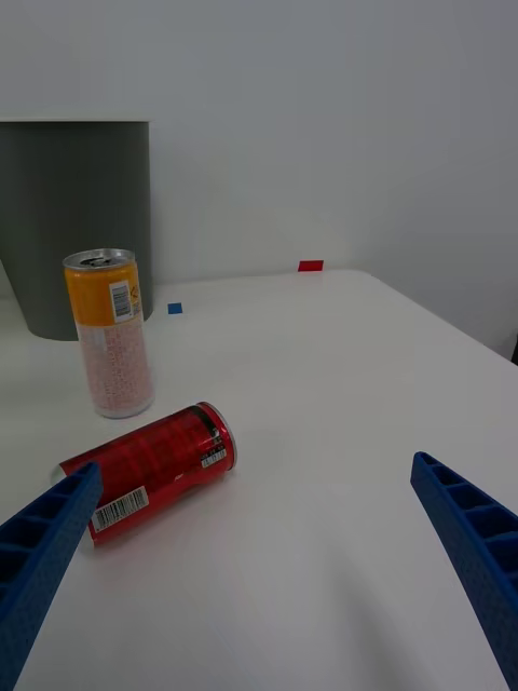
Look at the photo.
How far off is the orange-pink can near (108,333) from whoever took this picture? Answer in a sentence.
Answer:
In this image, the depth of the orange-pink can near (108,333) is roughly 32.0 centimeters.
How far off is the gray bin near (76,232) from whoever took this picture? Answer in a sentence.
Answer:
In this image, the depth of the gray bin near (76,232) is roughly 43.1 centimeters.
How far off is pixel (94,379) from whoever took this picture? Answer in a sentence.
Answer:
In this image, the depth of pixel (94,379) is roughly 34.3 centimeters.
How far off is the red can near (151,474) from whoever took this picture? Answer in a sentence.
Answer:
In this image, the depth of the red can near (151,474) is roughly 24.6 centimeters.
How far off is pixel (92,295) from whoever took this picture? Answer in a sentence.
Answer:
In this image, the depth of pixel (92,295) is roughly 30.6 centimeters.
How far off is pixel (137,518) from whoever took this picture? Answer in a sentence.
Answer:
In this image, the depth of pixel (137,518) is roughly 24.5 centimeters.
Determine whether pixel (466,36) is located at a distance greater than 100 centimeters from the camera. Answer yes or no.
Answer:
no
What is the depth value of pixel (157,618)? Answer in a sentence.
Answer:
As far as I can tell, pixel (157,618) is 21.5 centimeters from the camera.
